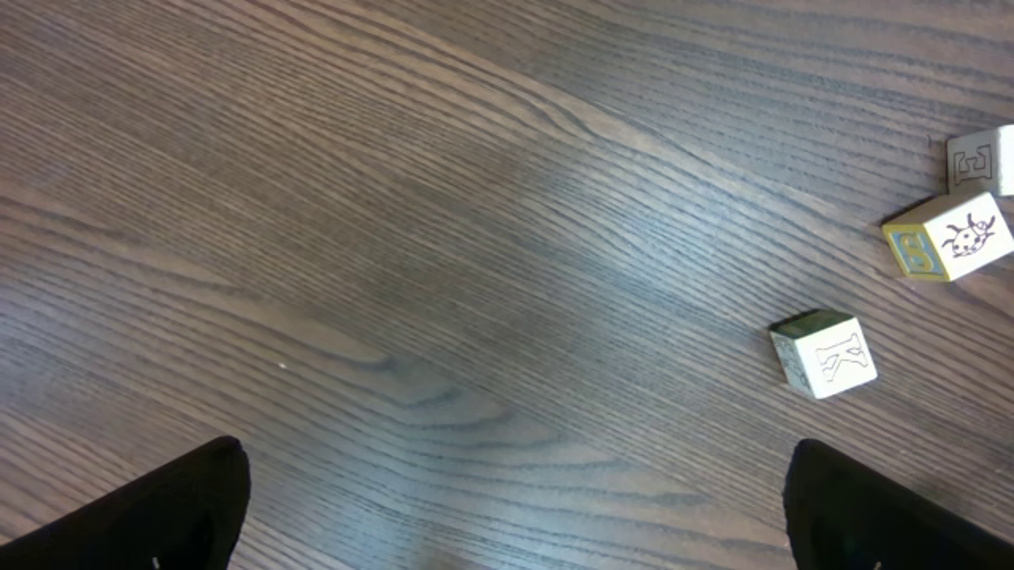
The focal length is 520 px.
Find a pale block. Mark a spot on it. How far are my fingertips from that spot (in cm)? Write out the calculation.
Where the fingertips would meet: pixel (504, 468), depth ≈ 9.5 cm
Pale block: pixel (979, 151), depth ≈ 23.1 cm
Ahead = object depth − fingertip depth = 23.1 − 9.5 = 13.6 cm
Right of the fingertips ≈ 21.5 cm
Down from the fingertips ≈ -9.5 cm
Distance = √(ahead² + right² + down²) = √(13.6² + 21.5² + (-9.5)²) = 27.2 cm
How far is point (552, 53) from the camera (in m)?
0.259
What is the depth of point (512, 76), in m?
0.261
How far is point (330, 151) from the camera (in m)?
0.270
